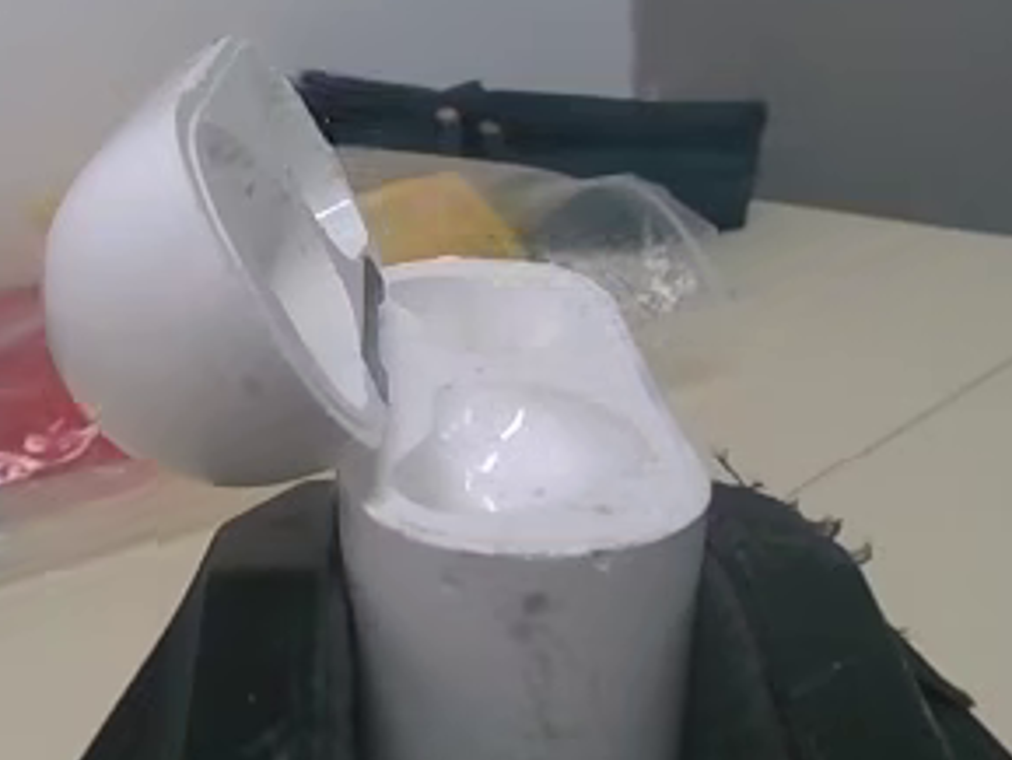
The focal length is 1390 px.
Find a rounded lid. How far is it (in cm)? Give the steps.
Pixel: (215, 281)
Opposite edges: (136, 110), (285, 481)
Size in the image = sqrt((285 - 136)^2 + (481 - 110)^2) = 400 px
Actual size: about 2.2 cm
Distance from the camera = focal length * actual size / size in the image = 1390 * 2.2 / 400 = 7.6 cm
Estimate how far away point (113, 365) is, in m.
0.074
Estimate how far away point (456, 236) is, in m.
0.569
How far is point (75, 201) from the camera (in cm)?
7.5
